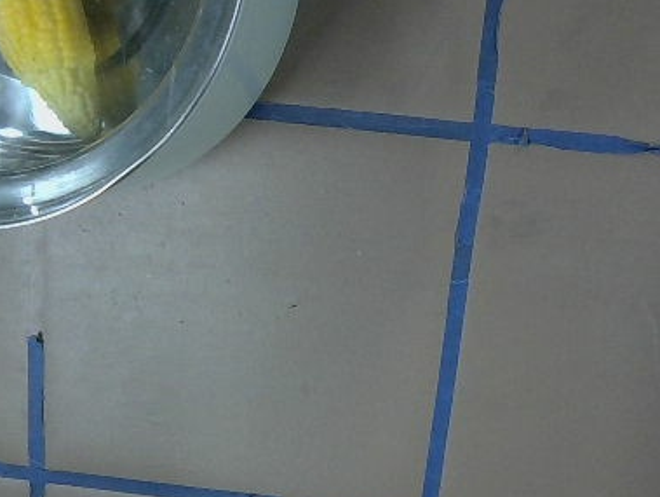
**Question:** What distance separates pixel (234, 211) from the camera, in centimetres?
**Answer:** 46.2 cm

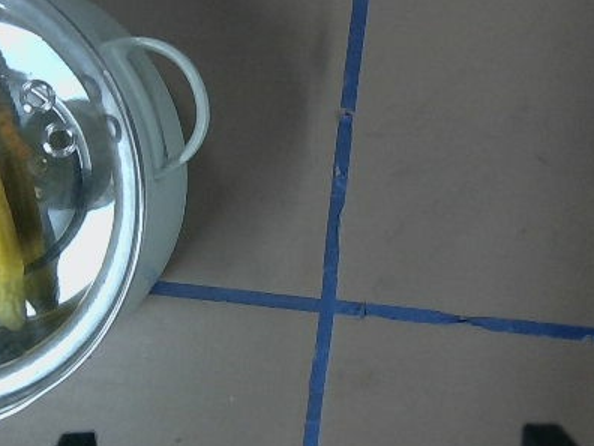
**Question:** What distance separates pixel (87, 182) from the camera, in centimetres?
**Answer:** 42.2 cm

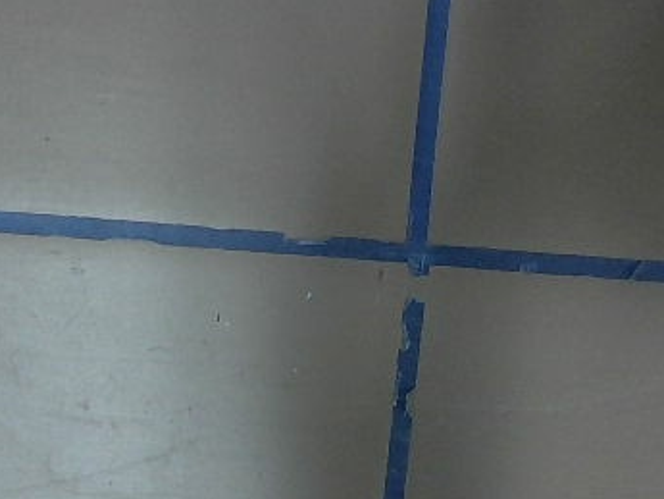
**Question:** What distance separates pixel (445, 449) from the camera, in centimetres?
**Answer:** 43.6 cm

